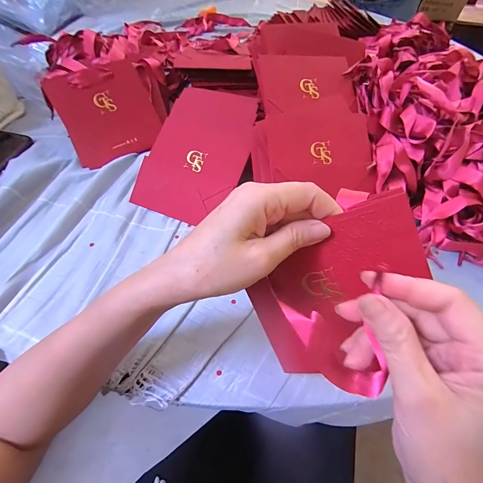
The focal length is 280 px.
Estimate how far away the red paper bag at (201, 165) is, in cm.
41.7
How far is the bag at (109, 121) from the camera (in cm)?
45.7
